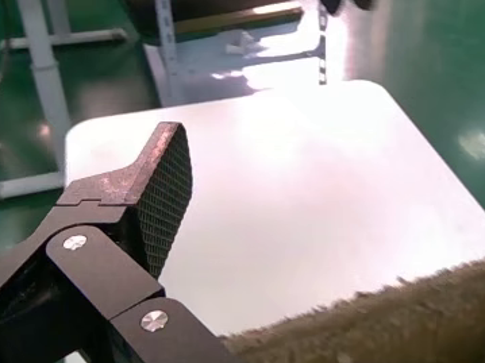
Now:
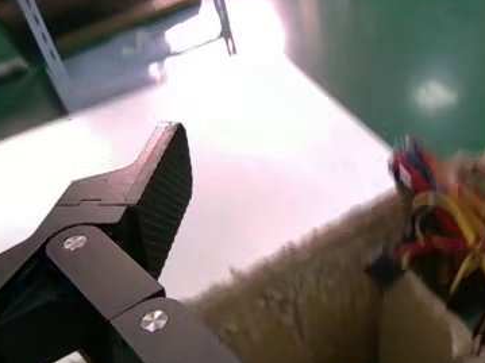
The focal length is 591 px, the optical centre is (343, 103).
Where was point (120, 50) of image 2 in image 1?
[225, 46]
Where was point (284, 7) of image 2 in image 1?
[368, 32]
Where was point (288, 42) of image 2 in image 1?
[366, 66]
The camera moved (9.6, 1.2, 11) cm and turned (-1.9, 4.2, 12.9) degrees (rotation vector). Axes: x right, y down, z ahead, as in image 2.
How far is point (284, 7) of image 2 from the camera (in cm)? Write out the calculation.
Match in image 1: (368, 32)
Lens distortion: small
Without the rotation = (368, 32) rotated by (1.9, -4.2, -12.9) degrees = (306, 13)
Parallax in x = 306 − 284 = 22 px
Pixels from centre = 306 − 343 = -37 px
Depth = (focal length × move right − pixels from centre × move ahead) / parallax = (591 × 9.6 − (-37) × 11) / 22 = (5673.6 − (-407)) / 22 = 6080.6 / 22 = 276.4 cm
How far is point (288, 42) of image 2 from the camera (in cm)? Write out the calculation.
Match in image 1: (366, 66)
Lens distortion: small
Without the rotation = (366, 66) rotated by (1.9, -4.2, -12.9) degrees = (312, 47)
Parallax in x = 312 − 288 = 24 px
Pixels from centre = 312 − 343 = -31 px
Depth = (focal length × move right − pixels from centre × move ahead) / parallax = (591 × 9.6 − (-31) × 11) / 24 = (5673.6 − (-341)) / 24 = 6014.6 / 24 = 250.6 cm
